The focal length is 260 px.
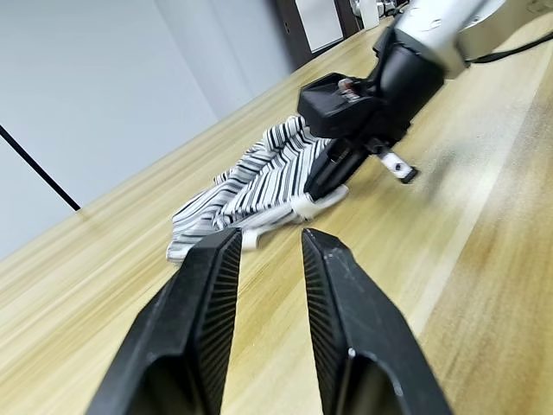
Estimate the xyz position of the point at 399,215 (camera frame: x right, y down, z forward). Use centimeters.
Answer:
(9.3, -0.5, 20.1)

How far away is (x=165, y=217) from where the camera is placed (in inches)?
15.18

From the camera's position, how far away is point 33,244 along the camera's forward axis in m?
0.584

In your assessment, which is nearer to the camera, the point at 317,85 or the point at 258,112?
the point at 317,85

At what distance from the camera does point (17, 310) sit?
1.101ft

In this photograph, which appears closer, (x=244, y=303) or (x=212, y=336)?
(x=212, y=336)

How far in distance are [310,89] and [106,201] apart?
23.19 inches

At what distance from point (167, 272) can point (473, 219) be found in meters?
0.264

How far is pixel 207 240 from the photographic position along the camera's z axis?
8.1 cm

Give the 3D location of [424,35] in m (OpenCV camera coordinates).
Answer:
(0.098, -0.125, 0.175)

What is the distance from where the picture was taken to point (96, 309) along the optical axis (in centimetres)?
26.1

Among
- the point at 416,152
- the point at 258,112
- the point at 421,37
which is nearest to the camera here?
the point at 421,37

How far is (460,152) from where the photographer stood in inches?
9.13

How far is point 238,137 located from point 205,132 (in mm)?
280

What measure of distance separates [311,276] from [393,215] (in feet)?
0.493

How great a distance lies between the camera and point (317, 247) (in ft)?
0.248

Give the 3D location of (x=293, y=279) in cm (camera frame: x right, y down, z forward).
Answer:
(1.0, 4.2, 19.1)

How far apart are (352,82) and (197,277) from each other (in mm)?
209

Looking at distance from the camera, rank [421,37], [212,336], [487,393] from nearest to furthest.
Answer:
[212,336], [487,393], [421,37]

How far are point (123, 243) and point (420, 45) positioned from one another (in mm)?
398

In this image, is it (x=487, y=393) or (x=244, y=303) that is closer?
(x=487, y=393)

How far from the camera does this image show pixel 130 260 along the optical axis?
0.321m

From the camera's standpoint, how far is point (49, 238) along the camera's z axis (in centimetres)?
57.4
